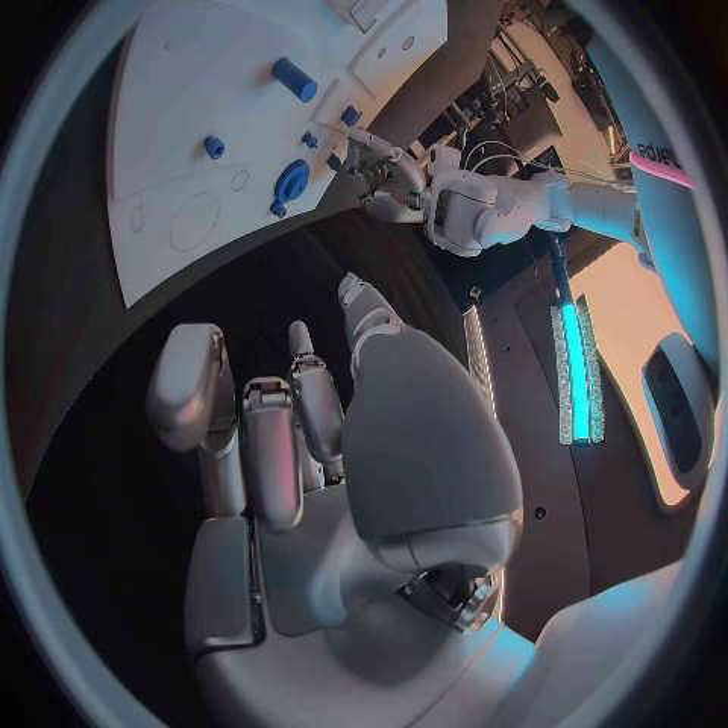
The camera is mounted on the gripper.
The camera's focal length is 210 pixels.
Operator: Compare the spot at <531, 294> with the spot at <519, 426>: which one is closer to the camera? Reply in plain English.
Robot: That would be the spot at <519, 426>.
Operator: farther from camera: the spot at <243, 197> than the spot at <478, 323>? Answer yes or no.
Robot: no
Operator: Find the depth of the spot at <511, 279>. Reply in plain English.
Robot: I'd estimate 2.34 metres.
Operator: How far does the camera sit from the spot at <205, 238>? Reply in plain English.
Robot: It's 0.19 metres away.
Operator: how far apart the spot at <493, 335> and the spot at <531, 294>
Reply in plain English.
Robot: Just about 0.65 metres.
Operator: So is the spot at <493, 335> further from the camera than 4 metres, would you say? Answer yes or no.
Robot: no
